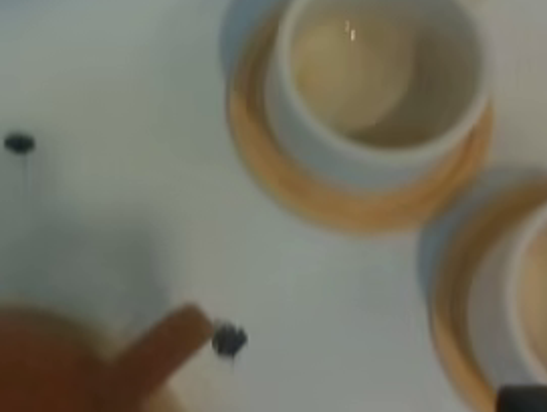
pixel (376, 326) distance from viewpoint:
33.8 cm
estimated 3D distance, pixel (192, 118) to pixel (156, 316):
5.6 cm
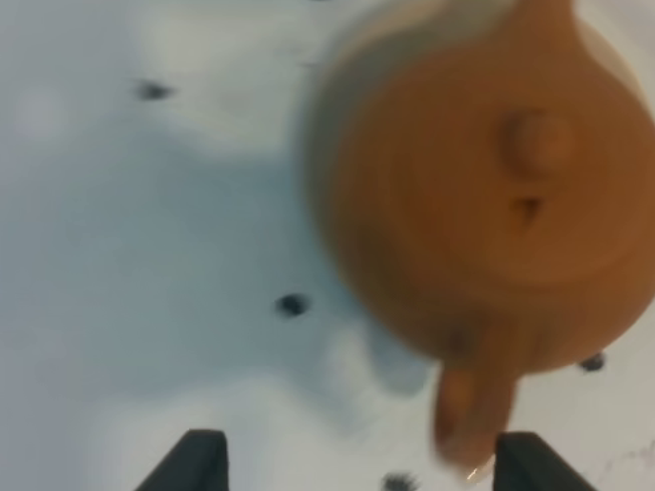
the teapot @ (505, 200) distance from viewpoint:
17.1 cm
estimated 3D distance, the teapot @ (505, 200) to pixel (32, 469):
15.4 cm
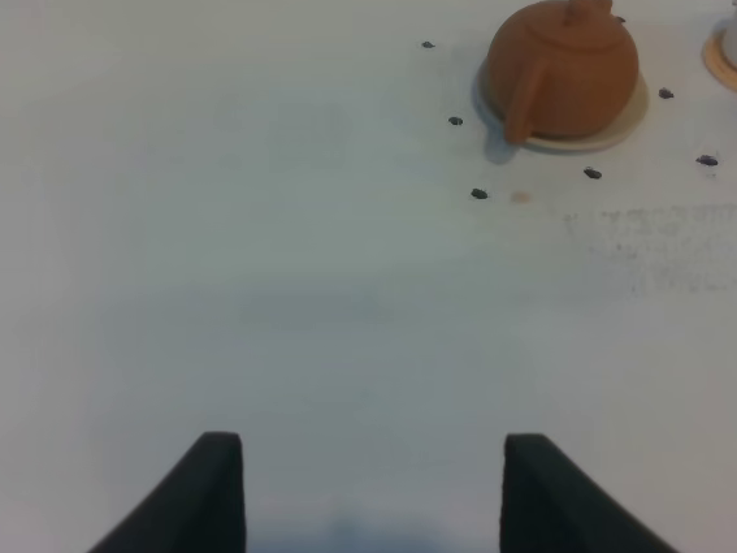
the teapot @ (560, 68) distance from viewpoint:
43.1 cm
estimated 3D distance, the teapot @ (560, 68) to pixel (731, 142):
13.8 cm
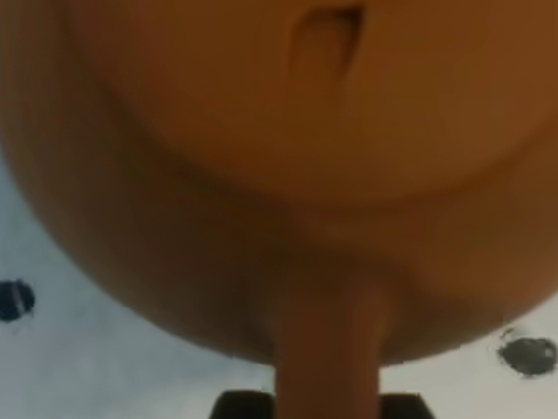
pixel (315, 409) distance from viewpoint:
9.7 cm
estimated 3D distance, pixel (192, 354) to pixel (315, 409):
9.0 cm
